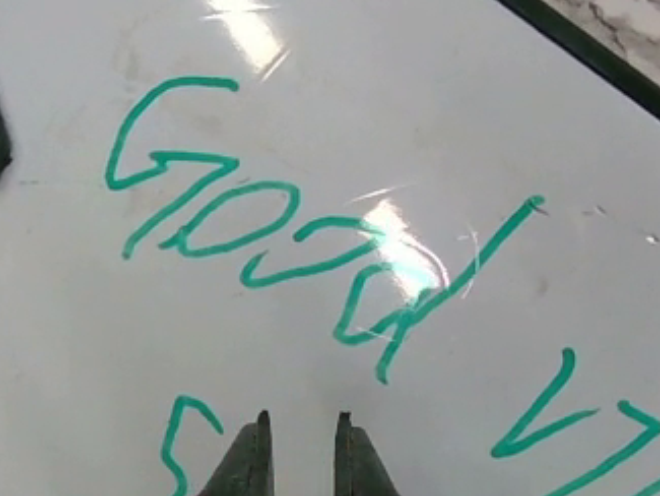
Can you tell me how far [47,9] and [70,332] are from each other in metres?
0.083

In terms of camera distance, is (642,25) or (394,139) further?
(642,25)

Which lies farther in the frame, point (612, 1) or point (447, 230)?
point (612, 1)

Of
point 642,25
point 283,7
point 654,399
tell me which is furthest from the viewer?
point 642,25

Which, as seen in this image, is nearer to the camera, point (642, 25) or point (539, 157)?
point (539, 157)

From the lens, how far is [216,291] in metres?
0.201

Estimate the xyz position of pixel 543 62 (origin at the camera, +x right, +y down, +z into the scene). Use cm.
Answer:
(4.8, -4.1, 18.4)

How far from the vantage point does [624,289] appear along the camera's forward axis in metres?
0.180

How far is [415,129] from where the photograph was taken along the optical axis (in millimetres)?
190

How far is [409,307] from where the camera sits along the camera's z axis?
190 millimetres

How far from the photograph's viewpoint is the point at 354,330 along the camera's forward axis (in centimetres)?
19.3

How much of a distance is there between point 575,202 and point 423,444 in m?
0.067

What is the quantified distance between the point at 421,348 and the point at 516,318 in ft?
0.077

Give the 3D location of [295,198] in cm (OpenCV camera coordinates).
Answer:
(-0.8, -1.2, 19.6)

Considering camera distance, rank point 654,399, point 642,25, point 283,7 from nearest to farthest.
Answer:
point 654,399 < point 283,7 < point 642,25

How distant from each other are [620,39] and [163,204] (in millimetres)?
206

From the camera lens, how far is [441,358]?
188 millimetres

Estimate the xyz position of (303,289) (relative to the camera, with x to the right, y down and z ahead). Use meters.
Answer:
(-0.006, 0.010, 0.196)

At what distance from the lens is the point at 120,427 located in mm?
206

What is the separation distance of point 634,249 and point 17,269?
15.6cm

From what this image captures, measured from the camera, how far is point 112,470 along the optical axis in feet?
0.679

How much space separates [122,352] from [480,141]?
10.4cm

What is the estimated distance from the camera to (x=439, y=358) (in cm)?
18.8
